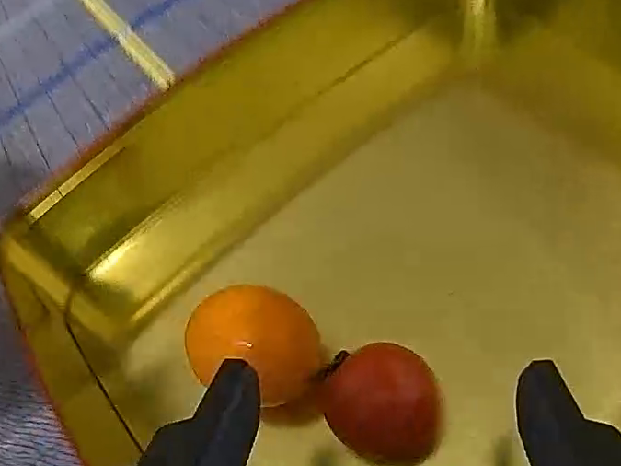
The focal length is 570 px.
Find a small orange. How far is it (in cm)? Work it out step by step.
Pixel: (254, 323)
Edges: (190, 318), (321, 367)
Size in pixels = √((321 − 190)² + (367 − 318)²) = 140 px
True size ≈ 3.9 cm
Distance from the camera = focal length × true size ÷ size in pixels = 570 × 3.9 ÷ 140 = 15.9 cm
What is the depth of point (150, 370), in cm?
17.3
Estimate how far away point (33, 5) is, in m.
0.317
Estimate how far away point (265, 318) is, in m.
0.148
